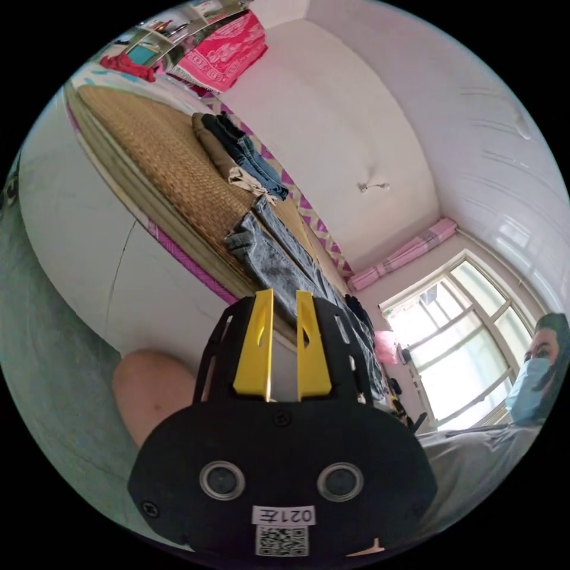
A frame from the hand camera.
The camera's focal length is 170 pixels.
From this vantage point, how far off is the spot at pixel (x=309, y=257)? (in centimetres) Round it. Answer in a sentence.
Answer:
The z-distance from the camera to the spot at pixel (x=309, y=257) is 93 centimetres.
From the camera's viewpoint, is the spot at pixel (x=181, y=195) closer in than the spot at pixel (x=226, y=173)?
Answer:
Yes
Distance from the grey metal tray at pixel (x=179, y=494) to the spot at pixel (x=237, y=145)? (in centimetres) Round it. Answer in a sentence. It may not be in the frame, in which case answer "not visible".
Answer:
not visible
